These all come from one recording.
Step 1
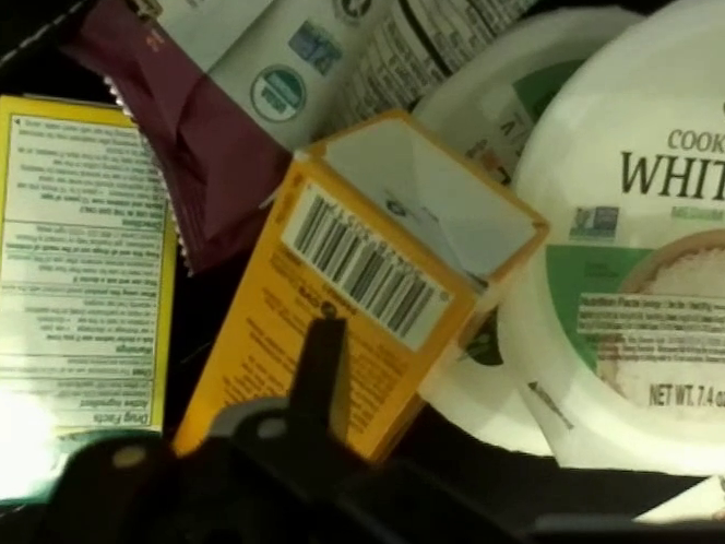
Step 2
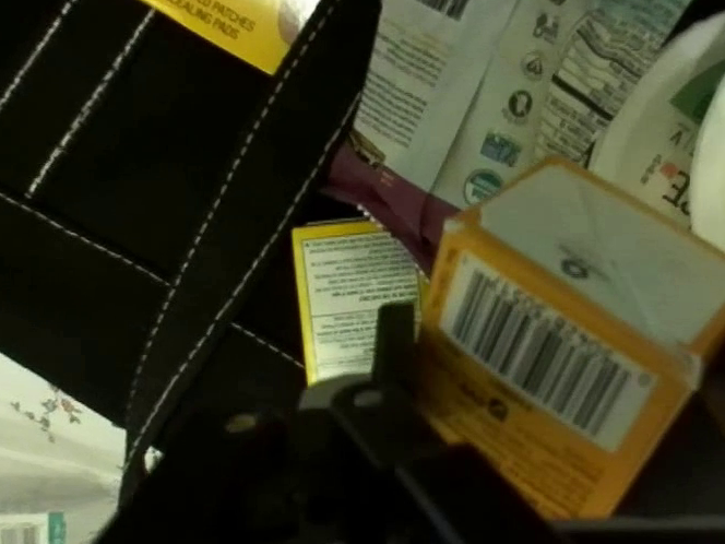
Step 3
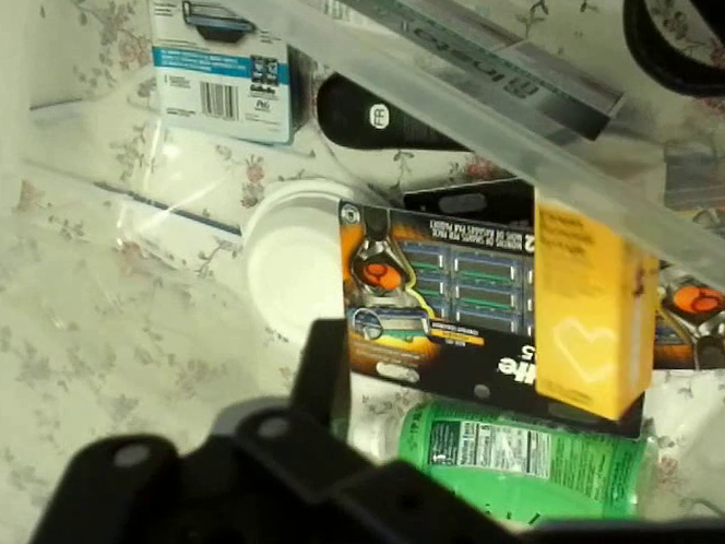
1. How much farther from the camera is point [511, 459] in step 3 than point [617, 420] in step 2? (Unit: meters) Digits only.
0.408
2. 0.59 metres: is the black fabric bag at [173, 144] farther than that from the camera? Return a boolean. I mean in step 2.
False
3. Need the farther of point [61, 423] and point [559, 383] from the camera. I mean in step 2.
point [61, 423]
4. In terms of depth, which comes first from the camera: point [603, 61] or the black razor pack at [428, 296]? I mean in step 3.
point [603, 61]
